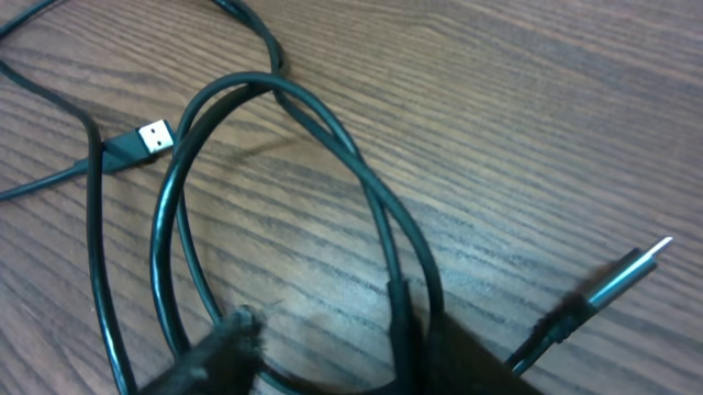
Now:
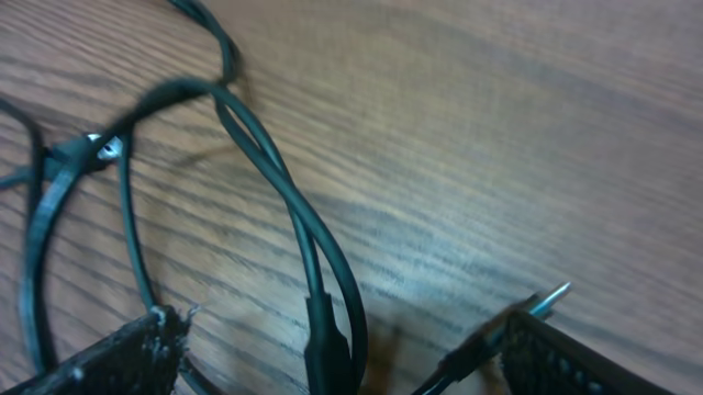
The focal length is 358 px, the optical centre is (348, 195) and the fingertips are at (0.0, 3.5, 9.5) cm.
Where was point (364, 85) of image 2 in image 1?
[402, 77]
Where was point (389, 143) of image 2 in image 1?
[429, 135]
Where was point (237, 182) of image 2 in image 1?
[279, 174]
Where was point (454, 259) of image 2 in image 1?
[496, 250]
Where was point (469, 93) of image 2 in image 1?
[510, 83]
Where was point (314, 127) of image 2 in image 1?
[354, 121]
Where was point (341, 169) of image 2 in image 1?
[380, 161]
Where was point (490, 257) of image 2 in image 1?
[534, 248]
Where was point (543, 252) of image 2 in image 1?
[589, 244]
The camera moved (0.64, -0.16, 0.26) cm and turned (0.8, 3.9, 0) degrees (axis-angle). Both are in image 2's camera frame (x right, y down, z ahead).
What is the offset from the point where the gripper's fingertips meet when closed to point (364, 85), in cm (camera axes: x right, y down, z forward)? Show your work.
Same point in image 1: (402, 77)
Lens distortion: small
With the camera's turn undone = (402, 77) rotated by (-0.8, -3.9, 0) degrees = (377, 83)
Disparity in x = 377 − 364 = 13 px
Pixels from centre = 377 − 348 = 29 px
Depth = (focal length × move right − pixels from centre × move ahead) / disparity = (358 × 0.64 − 29 × 0.26) / 13 = (229.12 − 7.54) / 13 = 221.58 / 13 = 17.0 cm
Right of the camera = (x − centre x) × depth / focal length = (364 − 348) × 17.0 / 358 = 0.8 cm
Down from the camera = (y − centre y) × depth / focal length = (85 − 195) × 17.0 / 358 = -5.2 cm
Offset = (right, down, depth) − fingertips = (0.8, -5.2, 17.0) − (0.0, 3.5, 9.5) = (0.8, -8.7, 7.5) cm
Is that point where the fingertips would close? no
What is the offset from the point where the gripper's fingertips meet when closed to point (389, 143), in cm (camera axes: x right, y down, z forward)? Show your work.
Same point in image 1: (429, 135)
Lens distortion: small
With the camera's turn undone = (429, 135) rotated by (-0.8, -3.9, 0) degrees = (404, 141)
Disparity in x = 404 − 389 = 15 px
Pixels from centre = 404 − 348 = 56 px
Depth = (focal length × move right − pixels from centre × move ahead) / disparity = (358 × 0.64 − 56 × 0.26) / 15 = (229.12 − 14.56) / 15 = 214.56 / 15 = 14.3 cm
Right of the camera = (x − centre x) × depth / focal length = (389 − 348) × 14.3 / 358 = 1.6 cm
Down from the camera = (y − centre y) × depth / focal length = (143 − 195) × 14.3 / 358 = -2.1 cm
Offset = (right, down, depth) − fingertips = (1.6, -2.1, 14.3) − (0.0, 3.5, 9.5) = (1.6, -5.6, 4.8) cm
Is that point where the fingertips would close? no
